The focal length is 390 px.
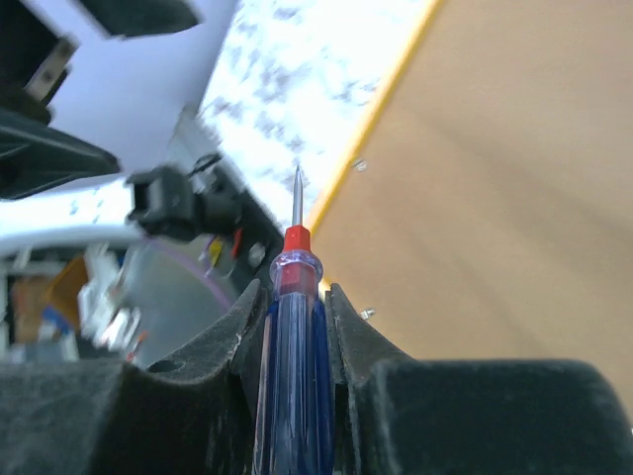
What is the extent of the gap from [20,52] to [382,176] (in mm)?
284

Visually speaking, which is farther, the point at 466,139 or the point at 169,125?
the point at 169,125

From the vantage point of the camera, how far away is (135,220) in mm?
458

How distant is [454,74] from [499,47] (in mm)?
39

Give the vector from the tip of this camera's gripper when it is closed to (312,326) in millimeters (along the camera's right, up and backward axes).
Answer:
(3, -8, 27)

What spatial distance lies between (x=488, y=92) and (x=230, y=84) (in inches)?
17.23

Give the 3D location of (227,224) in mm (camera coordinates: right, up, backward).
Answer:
(-130, 23, -550)

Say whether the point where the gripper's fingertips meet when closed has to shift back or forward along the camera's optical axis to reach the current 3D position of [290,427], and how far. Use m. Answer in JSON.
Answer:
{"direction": "back", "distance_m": 0.050}

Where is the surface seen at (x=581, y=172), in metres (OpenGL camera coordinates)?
(0.176, 0.046, -0.258)

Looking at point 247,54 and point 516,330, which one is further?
point 247,54

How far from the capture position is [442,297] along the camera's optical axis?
32.6 centimetres

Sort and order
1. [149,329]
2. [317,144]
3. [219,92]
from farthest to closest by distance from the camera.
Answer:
[149,329], [219,92], [317,144]

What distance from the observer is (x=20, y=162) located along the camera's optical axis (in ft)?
0.603

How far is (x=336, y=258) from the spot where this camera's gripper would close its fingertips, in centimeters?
26.7

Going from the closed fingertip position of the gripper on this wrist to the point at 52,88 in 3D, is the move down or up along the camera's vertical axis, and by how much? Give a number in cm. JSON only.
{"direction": "up", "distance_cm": 10.8}

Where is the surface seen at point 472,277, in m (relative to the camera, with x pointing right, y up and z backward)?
(0.122, -0.030, -0.308)

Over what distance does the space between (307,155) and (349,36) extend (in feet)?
0.465

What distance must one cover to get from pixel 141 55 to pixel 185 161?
186 millimetres

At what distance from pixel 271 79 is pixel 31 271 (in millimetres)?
2303

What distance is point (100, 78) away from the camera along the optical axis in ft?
2.058

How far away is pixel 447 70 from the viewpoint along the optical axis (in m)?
0.333

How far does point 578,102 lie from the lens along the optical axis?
0.857 ft

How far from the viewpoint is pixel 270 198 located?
525 millimetres

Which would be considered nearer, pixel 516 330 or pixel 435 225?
pixel 516 330

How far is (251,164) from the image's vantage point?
562 mm

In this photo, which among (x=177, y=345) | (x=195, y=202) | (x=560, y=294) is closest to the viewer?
(x=560, y=294)

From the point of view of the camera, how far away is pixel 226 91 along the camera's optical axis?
626 millimetres
